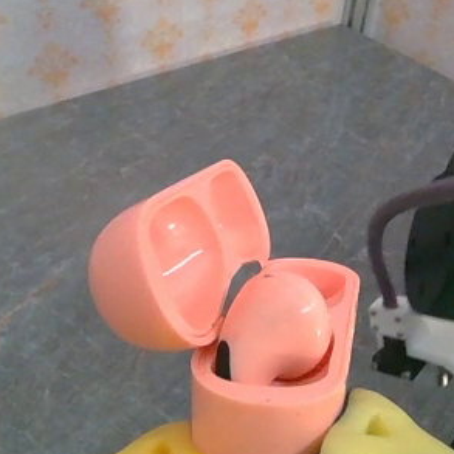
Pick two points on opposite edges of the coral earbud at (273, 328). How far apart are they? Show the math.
Physical size ~ 1.5 cm
Opposite edges: (222, 328), (330, 328)
Size in the image = 330 - 222 = 108 px
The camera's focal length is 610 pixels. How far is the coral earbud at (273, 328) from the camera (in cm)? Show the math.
Depth = focal length * physical size / size in the image = 610 * 1.5 / 108 = 8.5 cm
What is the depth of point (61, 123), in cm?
65.3
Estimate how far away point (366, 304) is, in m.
0.49
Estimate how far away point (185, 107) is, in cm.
69.8
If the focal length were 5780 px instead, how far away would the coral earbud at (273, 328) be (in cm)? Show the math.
Depth = focal length * physical size / size in the image = 5780 * 1.5 / 108 = 80.3 cm
